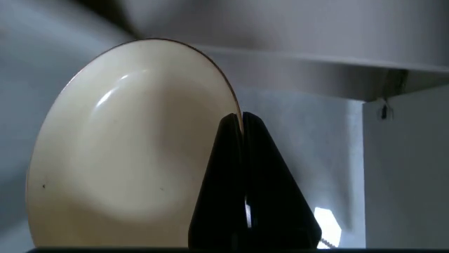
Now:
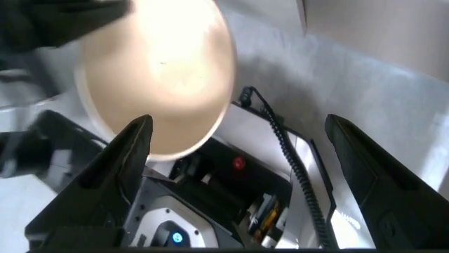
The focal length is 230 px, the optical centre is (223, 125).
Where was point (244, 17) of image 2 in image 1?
hidden
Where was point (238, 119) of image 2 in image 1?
hidden
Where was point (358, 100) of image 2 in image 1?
[280, 127]
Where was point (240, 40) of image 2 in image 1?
hidden
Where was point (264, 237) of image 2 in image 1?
out of view
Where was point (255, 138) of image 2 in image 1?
hidden
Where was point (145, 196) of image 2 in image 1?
out of view
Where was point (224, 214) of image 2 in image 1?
out of view
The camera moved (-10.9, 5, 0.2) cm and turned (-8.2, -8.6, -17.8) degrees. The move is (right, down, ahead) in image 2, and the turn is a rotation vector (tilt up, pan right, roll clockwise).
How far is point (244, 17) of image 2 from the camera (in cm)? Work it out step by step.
Match in image 1: hidden, so can't triangulate
Depth by eye ≈ 75.4 cm
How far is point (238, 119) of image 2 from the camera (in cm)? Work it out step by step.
Match in image 1: hidden, so can't triangulate
Depth by eye ≈ 53.8 cm
